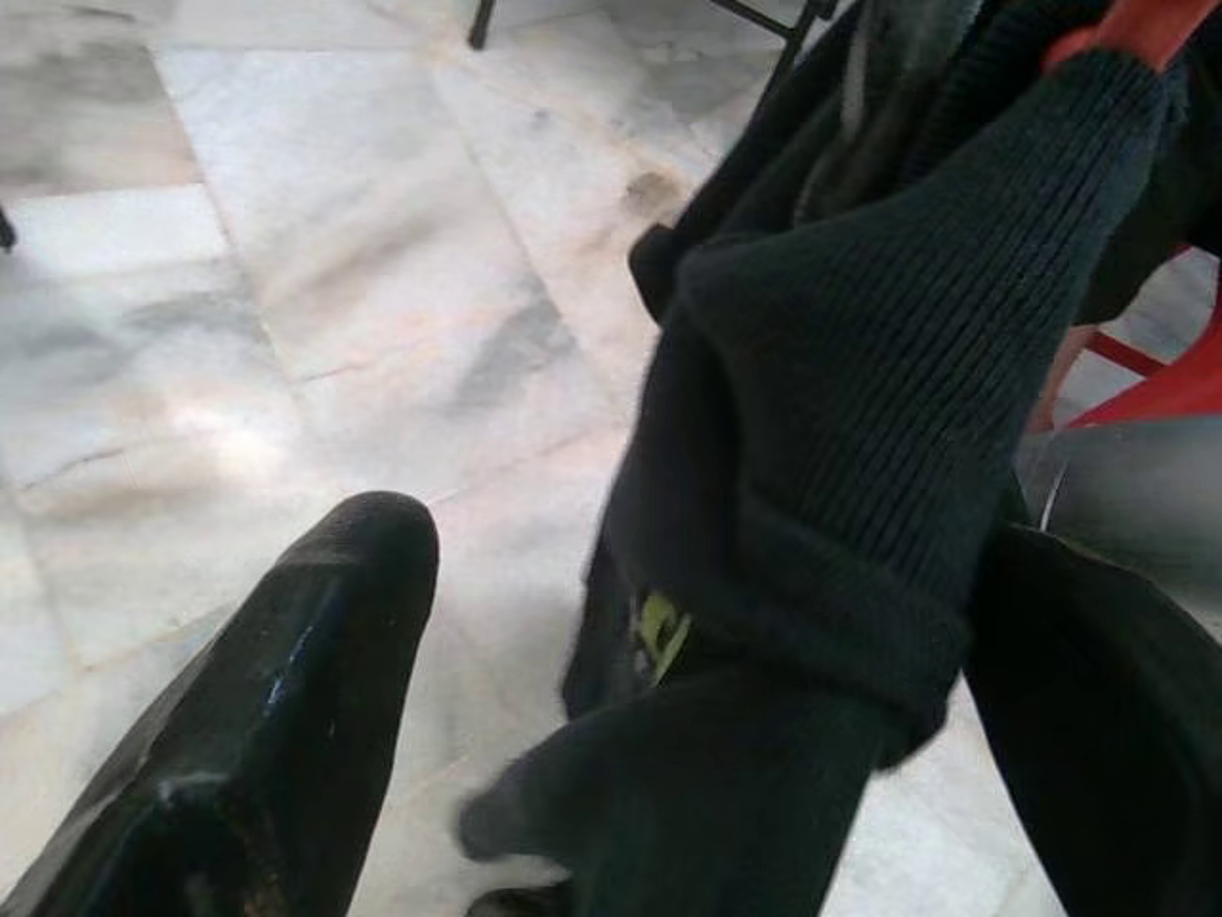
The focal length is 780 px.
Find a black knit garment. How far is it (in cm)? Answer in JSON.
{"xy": [881, 339], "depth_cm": 7.4}
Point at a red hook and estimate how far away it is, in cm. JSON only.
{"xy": [1135, 37], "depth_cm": 7.7}
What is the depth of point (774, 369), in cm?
7.9
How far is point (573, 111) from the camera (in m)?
1.07
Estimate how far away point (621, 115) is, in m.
1.09
